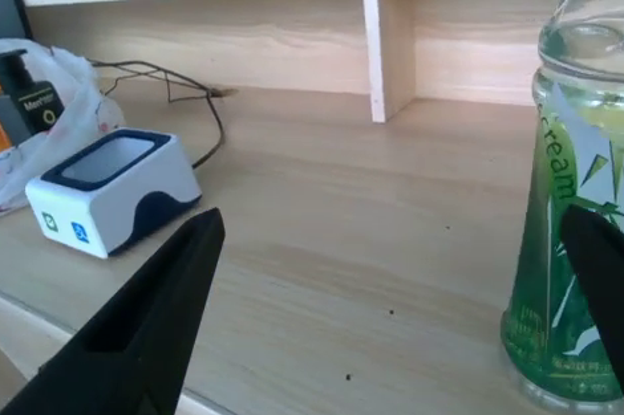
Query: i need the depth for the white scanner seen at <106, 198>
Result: Approximately 34.6 centimetres.
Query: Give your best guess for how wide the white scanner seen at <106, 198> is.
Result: Just about 14.1 centimetres.
